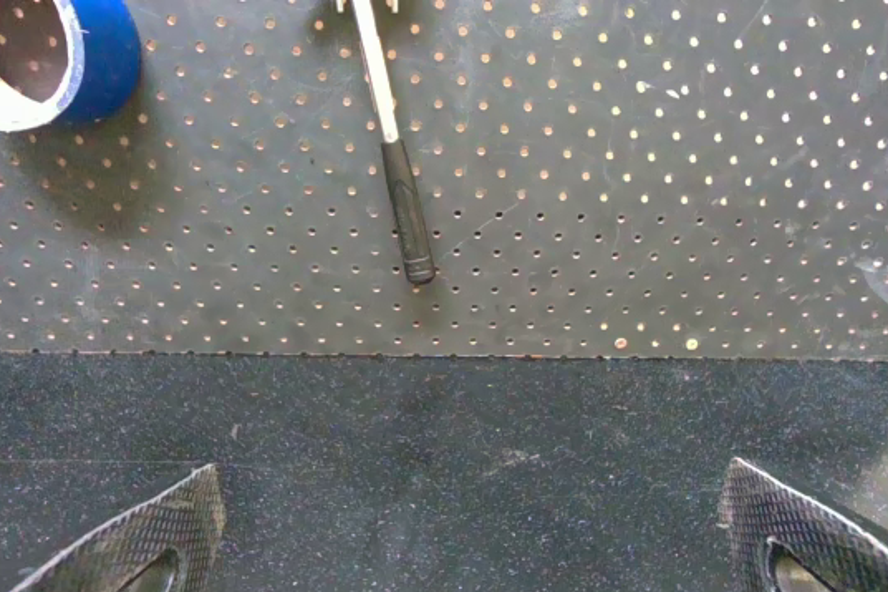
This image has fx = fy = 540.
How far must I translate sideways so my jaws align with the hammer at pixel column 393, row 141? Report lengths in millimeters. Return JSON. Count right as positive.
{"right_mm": -49}
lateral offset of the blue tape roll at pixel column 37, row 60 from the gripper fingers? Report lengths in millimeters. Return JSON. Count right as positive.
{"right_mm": -238}
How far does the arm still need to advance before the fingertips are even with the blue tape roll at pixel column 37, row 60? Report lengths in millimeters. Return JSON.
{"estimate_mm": 239}
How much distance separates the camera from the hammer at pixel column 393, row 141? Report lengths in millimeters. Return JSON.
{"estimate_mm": 307}
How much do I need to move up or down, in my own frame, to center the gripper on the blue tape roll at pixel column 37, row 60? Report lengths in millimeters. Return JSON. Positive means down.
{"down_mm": -52}
